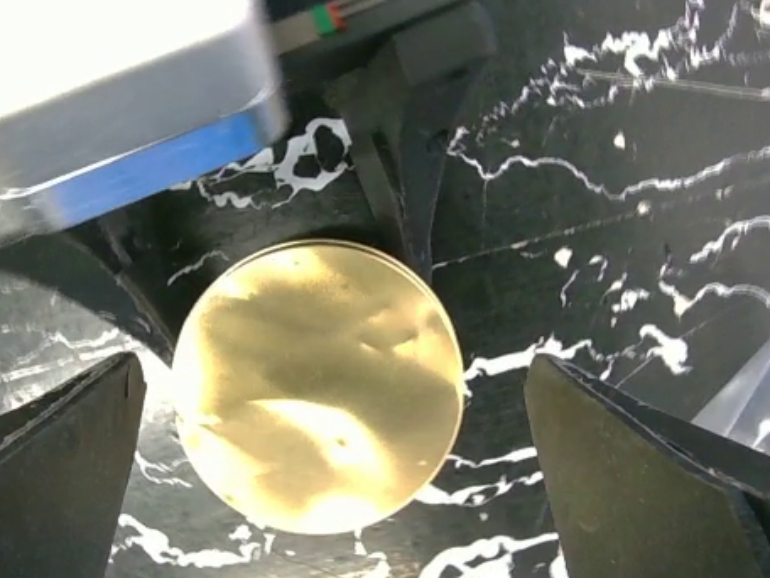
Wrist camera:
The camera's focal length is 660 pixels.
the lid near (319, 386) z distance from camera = 18 cm
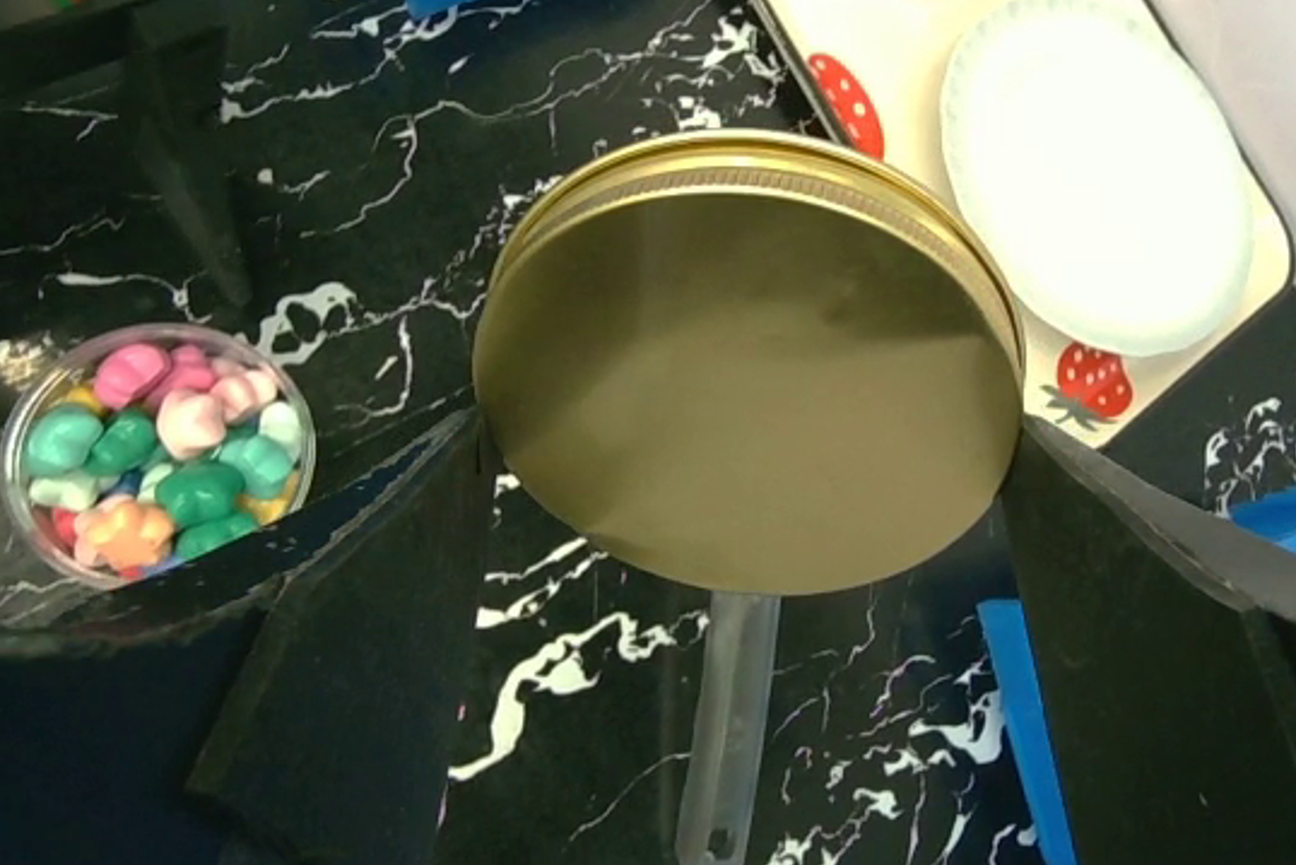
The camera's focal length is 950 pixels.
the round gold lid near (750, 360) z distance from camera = 13 cm
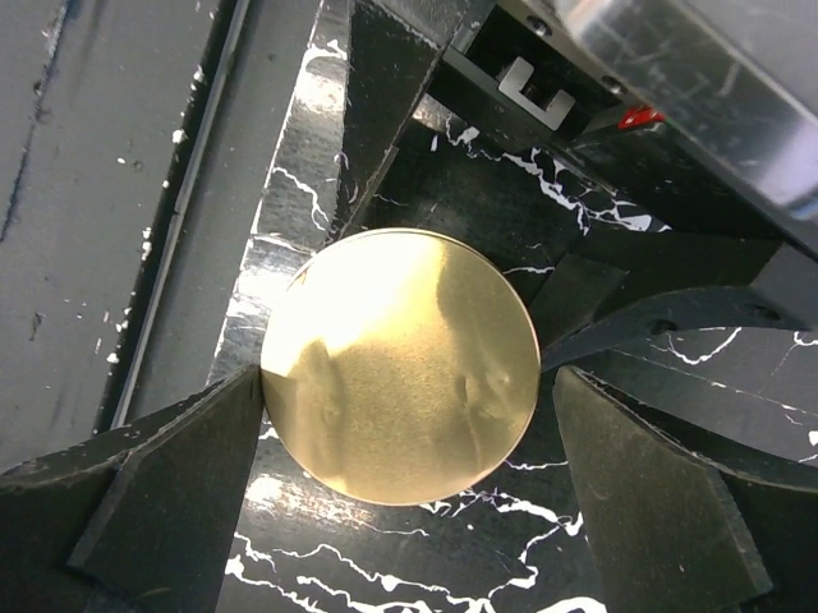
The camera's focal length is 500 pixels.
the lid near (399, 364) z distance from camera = 14 cm
